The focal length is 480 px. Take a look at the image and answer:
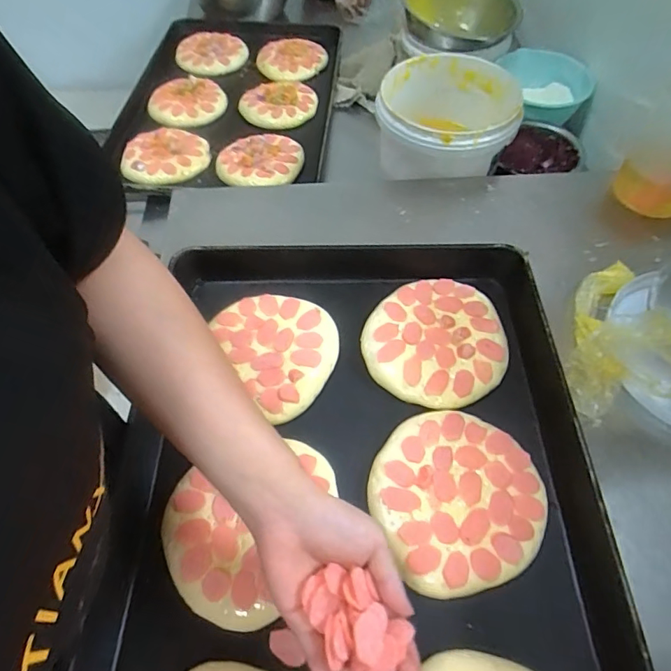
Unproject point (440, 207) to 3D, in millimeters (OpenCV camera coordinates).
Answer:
(144, -175, 656)

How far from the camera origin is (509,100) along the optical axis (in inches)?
30.30

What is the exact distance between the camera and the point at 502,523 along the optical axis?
15.78 inches

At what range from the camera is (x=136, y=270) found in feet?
1.061

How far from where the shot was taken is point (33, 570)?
0.193m

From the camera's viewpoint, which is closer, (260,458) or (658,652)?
(260,458)

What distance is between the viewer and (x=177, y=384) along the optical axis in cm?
31.3

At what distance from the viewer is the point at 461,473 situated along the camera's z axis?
1.400 feet

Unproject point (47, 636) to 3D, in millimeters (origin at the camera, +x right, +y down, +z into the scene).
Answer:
(-120, 125, 200)

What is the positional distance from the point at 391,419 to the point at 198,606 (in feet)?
0.764

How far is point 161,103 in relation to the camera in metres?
0.928

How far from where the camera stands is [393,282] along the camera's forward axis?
566 millimetres

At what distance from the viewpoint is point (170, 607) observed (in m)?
0.422

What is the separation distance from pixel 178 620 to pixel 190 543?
0.265 feet

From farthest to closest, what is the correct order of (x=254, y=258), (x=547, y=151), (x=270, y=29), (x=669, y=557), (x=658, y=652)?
(x=270, y=29) > (x=547, y=151) > (x=254, y=258) > (x=669, y=557) > (x=658, y=652)

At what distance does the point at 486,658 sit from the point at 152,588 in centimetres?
28.4

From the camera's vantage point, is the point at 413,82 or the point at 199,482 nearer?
the point at 199,482

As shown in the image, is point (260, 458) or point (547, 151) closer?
point (260, 458)

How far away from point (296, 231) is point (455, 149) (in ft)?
0.795

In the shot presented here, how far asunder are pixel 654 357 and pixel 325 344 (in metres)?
0.321

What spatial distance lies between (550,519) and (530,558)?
0.153ft

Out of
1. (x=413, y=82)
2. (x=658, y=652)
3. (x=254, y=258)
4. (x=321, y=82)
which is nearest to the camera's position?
(x=658, y=652)

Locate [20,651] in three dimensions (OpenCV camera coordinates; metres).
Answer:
(-0.122, 0.123, 0.187)
